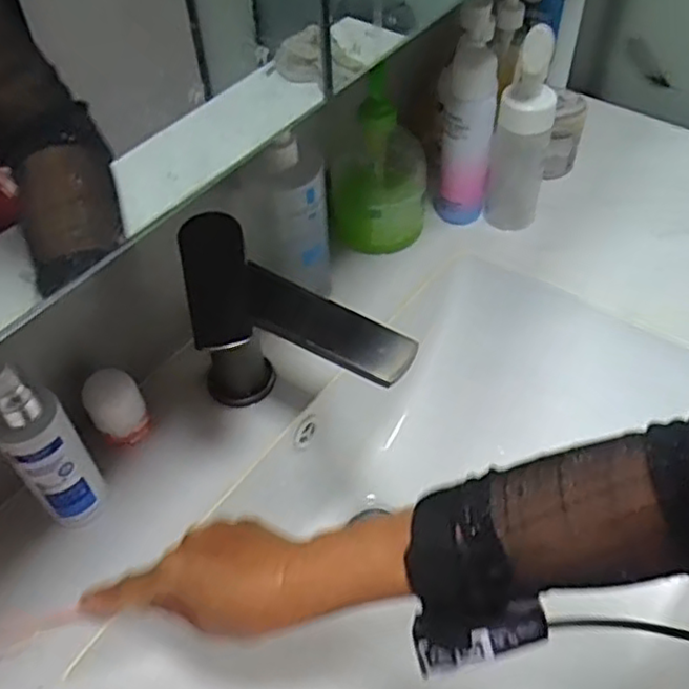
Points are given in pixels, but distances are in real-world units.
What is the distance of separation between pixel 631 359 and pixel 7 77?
517 mm

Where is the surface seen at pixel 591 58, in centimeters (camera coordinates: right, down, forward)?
(28.4, -32.8, 81.9)

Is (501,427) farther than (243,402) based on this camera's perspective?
Yes

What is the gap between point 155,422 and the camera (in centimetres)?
54.1

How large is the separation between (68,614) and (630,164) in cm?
66.7

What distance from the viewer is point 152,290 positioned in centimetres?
56.9

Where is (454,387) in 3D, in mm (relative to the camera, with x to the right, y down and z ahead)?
(99, 39, 648)

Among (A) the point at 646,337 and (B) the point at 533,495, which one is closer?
(B) the point at 533,495

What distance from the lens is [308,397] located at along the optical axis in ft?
1.883

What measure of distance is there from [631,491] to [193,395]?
1.130 ft

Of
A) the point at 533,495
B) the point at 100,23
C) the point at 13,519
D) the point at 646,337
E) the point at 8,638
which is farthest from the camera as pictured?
the point at 100,23

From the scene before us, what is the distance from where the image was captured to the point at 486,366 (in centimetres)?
64.3

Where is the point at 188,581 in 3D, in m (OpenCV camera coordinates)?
(-0.086, 0.130, 0.396)

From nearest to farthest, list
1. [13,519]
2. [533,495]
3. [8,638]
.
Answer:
[533,495] < [8,638] < [13,519]

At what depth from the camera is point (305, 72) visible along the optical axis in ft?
2.879

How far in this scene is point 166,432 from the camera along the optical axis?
54.1 cm

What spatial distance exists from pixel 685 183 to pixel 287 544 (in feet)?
1.896

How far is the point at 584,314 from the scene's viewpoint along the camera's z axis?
0.619 m

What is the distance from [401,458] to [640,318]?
241 mm

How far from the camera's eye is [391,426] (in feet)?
2.151

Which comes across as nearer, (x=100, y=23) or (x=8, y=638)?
(x=8, y=638)

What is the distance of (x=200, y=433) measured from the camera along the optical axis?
21.57 inches

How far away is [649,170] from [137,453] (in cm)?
58.3
